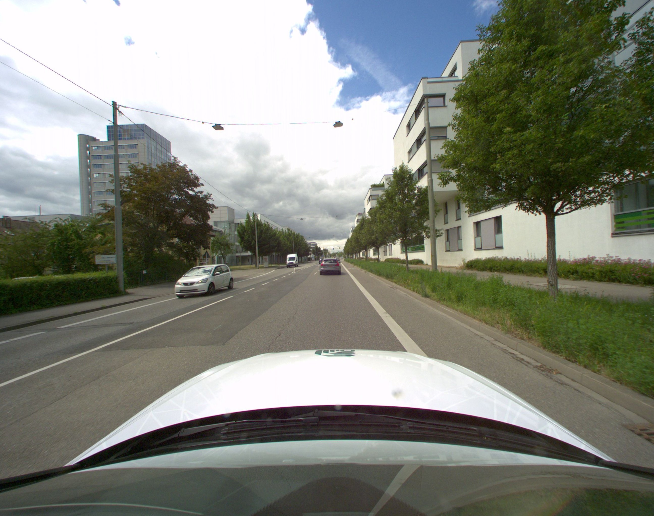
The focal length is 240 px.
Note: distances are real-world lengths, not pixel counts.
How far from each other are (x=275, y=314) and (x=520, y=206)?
6.49m

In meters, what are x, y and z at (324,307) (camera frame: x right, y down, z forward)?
(-0.21, 1.52, 7.38)

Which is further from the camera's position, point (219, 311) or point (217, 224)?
point (217, 224)

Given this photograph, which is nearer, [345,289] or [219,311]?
[219,311]

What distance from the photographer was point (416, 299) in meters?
8.51

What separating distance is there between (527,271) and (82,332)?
17.7m

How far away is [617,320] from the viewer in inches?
156

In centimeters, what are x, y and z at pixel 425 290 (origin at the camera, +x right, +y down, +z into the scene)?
(317, 113, 830)

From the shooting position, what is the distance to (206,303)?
923 cm

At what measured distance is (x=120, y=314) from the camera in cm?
811

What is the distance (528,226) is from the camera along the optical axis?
48.3ft

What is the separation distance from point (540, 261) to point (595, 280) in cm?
330

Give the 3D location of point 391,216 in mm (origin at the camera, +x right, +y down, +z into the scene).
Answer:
(3815, -2563, 15659)

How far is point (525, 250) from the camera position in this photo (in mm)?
15031

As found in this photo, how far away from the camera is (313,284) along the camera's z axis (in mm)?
13623

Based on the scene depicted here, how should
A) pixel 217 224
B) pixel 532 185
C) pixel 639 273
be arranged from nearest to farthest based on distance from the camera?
pixel 532 185
pixel 639 273
pixel 217 224

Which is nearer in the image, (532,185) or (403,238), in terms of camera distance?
(532,185)

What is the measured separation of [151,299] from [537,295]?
48.1ft

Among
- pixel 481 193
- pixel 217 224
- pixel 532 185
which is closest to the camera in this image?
pixel 532 185

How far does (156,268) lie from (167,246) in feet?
9.38

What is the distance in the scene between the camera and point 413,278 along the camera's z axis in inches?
553

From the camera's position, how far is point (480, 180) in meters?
5.63

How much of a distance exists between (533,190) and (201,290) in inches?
501
